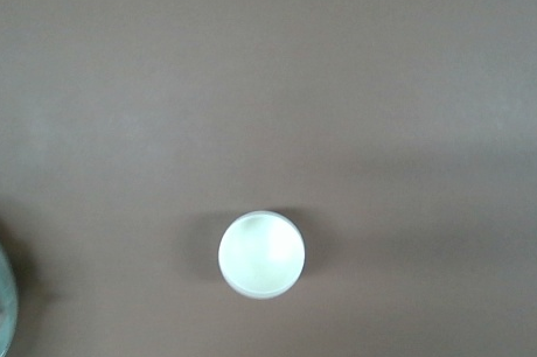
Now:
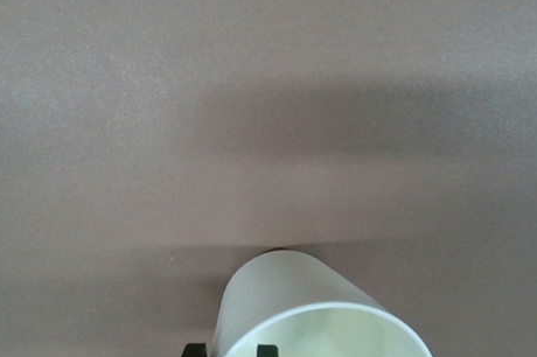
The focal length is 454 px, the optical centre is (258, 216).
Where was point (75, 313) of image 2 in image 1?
[170, 245]
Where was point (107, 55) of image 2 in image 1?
[187, 132]
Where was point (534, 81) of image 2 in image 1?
[367, 135]
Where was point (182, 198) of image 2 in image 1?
[218, 191]
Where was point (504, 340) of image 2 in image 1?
[371, 255]
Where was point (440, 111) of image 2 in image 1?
[328, 149]
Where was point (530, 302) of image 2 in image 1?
[381, 236]
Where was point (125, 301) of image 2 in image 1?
[193, 239]
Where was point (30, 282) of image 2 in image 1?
[151, 231]
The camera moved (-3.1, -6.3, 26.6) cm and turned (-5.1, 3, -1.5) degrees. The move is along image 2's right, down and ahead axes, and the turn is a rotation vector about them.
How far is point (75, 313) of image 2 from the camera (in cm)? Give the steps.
Same point in image 1: (170, 245)
Lens distortion: small
Corrected for the turn = (170, 245) rotated by (5.1, -3, 1.5) degrees = (145, 202)
Shift in y = 202 - 313 = -111 px
Pixels from centre = 202 - 216 = -14 px
Depth = (focal length * move down - pixels from centre * move ahead) / shift = (454 * (-6.3) - (-14) * 26.6) / (-111) = (-2860.2 - (-372.4)) / (-111) = -2487.8 / (-111) = 22.4 cm
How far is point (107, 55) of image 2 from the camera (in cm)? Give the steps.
Same point in image 1: (187, 132)
Lens distortion: small
Corrected for the turn = (187, 132) rotated by (5.1, -3, 1.5) degrees = (163, 86)
Shift in x = 163 - 107 = 56 px
Pixels from centre = 163 - 258 = -95 px
Depth = (focal length * move right - pixels from centre * move ahead) / shift = (454 * (-3.1) - (-95) * 26.6) / 56 = (-1407.4 - (-2527)) / 56 = 1119.6 / 56 = 20.0 cm
